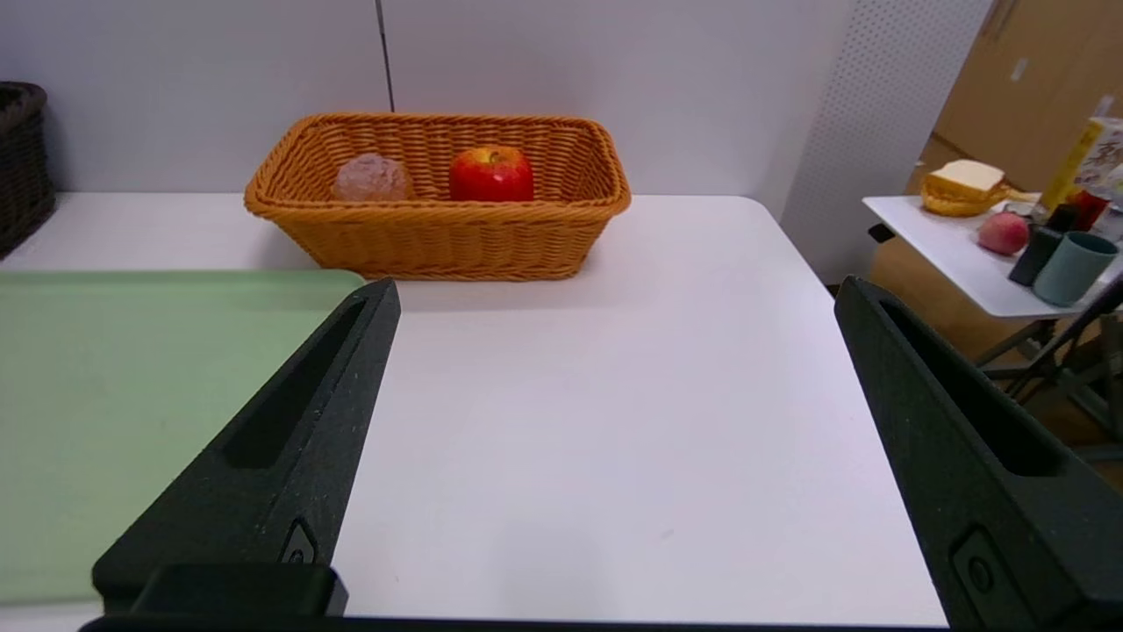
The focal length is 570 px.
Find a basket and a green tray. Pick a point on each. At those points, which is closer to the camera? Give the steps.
Basket: pixel (426, 238), depth ≈ 44.7 cm
Green tray: pixel (142, 352), depth ≈ 39.5 cm
Comparison: 39.5 < 44.7
Closer: green tray
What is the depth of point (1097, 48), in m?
2.01
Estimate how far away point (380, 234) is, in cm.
43.9
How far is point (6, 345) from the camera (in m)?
0.39
